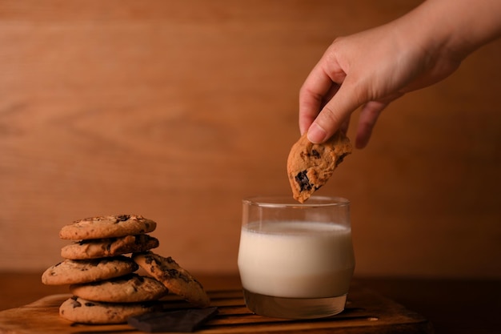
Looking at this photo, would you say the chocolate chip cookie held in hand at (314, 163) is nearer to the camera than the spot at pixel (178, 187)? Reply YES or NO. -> YES
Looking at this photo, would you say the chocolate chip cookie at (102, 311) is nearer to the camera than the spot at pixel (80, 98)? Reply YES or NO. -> YES
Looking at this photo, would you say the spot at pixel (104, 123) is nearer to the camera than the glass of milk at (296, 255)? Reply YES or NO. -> NO
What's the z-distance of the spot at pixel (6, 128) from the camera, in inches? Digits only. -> 37.5
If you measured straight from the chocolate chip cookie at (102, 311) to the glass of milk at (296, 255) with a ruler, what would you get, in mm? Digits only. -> 141
